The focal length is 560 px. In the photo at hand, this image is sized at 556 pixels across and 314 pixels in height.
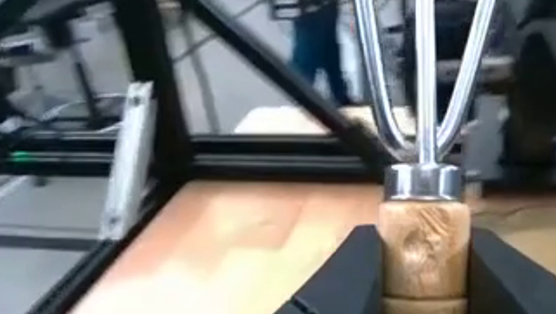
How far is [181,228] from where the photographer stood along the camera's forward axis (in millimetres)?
528

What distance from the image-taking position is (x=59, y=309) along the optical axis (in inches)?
17.62

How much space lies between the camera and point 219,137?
636 mm

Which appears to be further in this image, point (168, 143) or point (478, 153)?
point (168, 143)

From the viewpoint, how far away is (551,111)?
0.279 metres

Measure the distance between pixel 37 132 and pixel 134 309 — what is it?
341 millimetres

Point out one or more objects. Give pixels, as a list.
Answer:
- garden fork (421, 110)

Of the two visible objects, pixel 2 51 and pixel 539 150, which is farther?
pixel 2 51

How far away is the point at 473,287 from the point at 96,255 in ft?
1.500

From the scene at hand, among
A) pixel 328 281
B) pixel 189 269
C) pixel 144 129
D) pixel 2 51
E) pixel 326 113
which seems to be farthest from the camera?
pixel 2 51

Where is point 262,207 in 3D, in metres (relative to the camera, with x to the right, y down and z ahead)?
(-0.012, 0.047, 0.534)

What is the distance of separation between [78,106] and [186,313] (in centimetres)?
249.8

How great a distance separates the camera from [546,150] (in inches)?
18.64

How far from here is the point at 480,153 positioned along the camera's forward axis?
1.655 feet

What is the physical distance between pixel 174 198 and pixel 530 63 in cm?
38.7

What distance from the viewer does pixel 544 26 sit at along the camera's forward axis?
27.1 centimetres

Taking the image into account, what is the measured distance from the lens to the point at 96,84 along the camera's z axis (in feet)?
10.046

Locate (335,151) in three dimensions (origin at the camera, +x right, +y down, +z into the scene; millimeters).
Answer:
(60, -5, 571)
